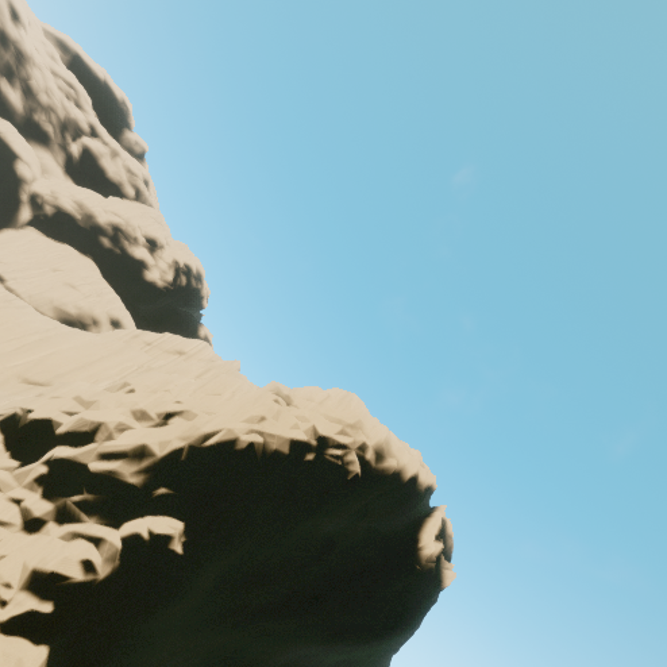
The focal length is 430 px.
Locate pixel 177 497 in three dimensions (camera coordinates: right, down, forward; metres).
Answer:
(-5.89, 6.21, 15.79)

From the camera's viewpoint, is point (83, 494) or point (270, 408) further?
point (270, 408)

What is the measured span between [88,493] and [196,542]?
4.61m

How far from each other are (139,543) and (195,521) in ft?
6.37

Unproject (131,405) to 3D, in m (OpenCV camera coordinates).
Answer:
(-8.79, 3.18, 18.42)

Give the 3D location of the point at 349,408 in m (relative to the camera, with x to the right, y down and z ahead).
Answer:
(0.76, 3.90, 21.97)

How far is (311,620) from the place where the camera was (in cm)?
1775

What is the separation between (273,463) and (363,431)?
208 inches

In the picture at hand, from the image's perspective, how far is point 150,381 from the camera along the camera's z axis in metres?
20.3

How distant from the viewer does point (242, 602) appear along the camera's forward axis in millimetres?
17844

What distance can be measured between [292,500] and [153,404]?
7294 mm

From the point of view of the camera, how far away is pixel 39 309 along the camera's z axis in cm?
6715

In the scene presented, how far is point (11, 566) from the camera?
45.4 ft

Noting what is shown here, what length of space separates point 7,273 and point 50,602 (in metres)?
70.0

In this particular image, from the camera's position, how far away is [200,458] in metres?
16.5

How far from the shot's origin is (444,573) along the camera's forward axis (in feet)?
73.6

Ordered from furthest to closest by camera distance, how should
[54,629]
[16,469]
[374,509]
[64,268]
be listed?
[64,268] > [374,509] > [16,469] > [54,629]

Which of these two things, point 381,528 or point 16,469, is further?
point 381,528

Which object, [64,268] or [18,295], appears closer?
[18,295]

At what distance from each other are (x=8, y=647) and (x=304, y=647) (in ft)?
38.0

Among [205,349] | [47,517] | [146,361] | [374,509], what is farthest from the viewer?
[205,349]

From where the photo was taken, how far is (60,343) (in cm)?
3097

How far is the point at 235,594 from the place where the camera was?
17513mm
